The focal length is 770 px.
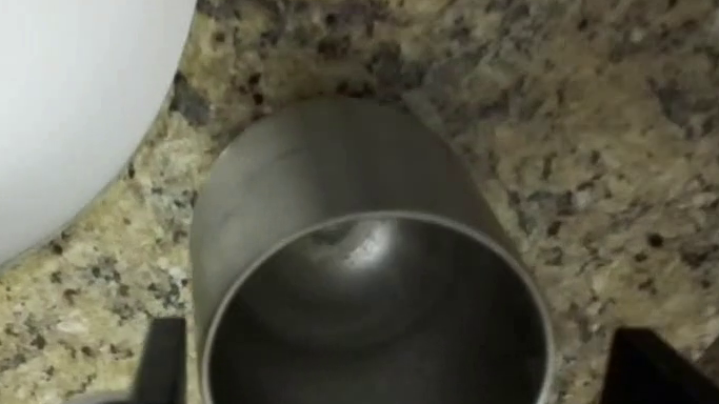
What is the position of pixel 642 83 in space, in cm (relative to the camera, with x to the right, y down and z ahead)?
(9.2, -3.8, 27.4)

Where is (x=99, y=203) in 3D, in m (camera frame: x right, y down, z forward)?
(-0.091, 0.000, 0.262)

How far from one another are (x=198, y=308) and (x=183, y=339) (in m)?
0.04

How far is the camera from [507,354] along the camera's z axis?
20.4 cm

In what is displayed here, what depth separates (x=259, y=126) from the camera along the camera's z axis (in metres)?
0.23

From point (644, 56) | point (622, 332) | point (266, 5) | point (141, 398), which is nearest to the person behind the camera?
point (141, 398)

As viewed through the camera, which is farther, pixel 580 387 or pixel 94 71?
pixel 580 387

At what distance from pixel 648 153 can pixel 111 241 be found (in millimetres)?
190

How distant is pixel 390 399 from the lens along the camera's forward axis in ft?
0.75

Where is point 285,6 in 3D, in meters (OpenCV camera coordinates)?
(-0.024, -0.061, 0.248)

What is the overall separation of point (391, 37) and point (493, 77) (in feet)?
0.12

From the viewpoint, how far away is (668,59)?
0.27 meters

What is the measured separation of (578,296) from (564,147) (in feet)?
0.20

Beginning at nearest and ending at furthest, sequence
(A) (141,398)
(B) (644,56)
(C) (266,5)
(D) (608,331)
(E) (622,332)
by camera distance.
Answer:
(A) (141,398) → (E) (622,332) → (C) (266,5) → (B) (644,56) → (D) (608,331)

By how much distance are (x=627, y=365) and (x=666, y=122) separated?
5.69 inches

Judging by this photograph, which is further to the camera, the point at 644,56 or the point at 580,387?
the point at 580,387

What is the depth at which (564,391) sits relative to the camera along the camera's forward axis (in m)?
0.32

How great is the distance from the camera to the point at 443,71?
26.2cm

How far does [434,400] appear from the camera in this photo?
8.68 inches

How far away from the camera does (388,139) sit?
0.21 m

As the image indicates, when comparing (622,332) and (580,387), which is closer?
(622,332)

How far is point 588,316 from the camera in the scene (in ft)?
1.00

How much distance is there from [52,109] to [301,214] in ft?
0.48
